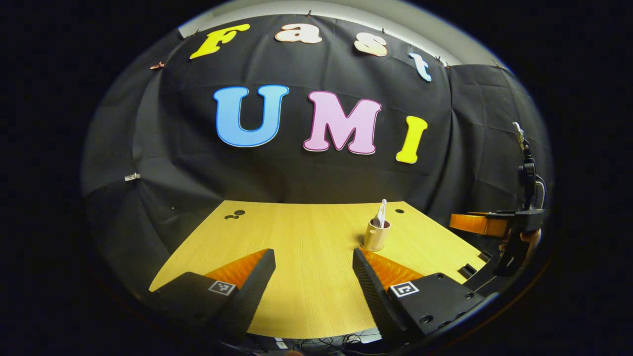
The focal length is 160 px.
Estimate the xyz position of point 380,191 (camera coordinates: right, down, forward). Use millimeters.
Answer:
(339, 58, 780)

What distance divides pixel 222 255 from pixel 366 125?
75.1 cm

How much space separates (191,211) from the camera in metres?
0.61

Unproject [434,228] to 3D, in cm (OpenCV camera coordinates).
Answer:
(48.4, 21.7, 48.6)

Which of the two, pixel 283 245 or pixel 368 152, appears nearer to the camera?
pixel 283 245

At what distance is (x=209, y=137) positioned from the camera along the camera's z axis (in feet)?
1.73

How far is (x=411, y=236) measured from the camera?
1.503ft

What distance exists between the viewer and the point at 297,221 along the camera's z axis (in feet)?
1.89

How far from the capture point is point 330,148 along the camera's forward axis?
2.112 ft

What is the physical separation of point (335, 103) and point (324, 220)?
526mm

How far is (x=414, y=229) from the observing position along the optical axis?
50.0cm

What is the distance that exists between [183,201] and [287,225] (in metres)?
0.56

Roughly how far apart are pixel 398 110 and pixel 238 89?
2.318ft

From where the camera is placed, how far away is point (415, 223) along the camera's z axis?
54.6 centimetres

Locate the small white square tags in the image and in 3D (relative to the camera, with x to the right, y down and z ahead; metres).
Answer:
(221, 288), at (-0.052, 0.066, 0.056)

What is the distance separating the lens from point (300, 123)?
0.58 meters

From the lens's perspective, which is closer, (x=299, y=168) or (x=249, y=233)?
(x=249, y=233)

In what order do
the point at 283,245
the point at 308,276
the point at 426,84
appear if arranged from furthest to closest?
the point at 426,84 > the point at 283,245 > the point at 308,276
